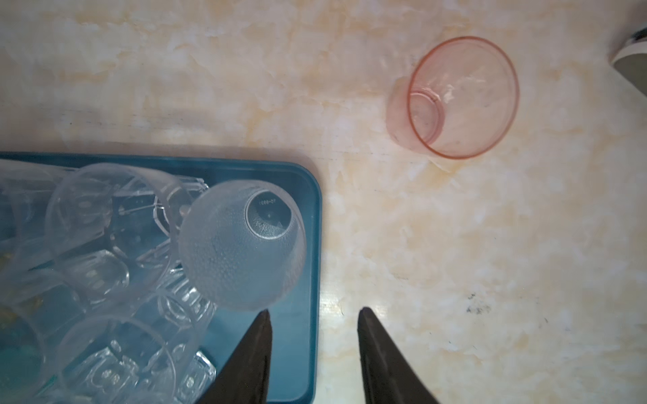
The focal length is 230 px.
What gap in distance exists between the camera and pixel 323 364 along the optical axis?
26.0 cm

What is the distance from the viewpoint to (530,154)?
23.0 centimetres

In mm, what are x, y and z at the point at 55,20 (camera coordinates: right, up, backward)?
(-247, 154, -216)

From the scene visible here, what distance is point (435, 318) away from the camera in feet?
0.830

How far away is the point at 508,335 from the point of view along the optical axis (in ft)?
0.837

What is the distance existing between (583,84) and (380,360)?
323mm

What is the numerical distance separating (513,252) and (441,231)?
8.1cm

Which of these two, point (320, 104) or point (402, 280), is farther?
point (402, 280)

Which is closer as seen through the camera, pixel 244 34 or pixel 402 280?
pixel 244 34

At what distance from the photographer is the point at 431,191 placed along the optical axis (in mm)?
235

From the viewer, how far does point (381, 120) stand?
226 millimetres

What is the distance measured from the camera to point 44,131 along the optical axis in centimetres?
22.9

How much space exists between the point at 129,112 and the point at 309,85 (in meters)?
0.181

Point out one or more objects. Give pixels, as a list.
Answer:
- frosted dimpled glass (241,245)
- pink glass (458,98)

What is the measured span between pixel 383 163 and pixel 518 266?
0.598 ft

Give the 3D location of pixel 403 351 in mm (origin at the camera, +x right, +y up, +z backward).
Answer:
(102, -170, -258)

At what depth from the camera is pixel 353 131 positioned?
8.97 inches
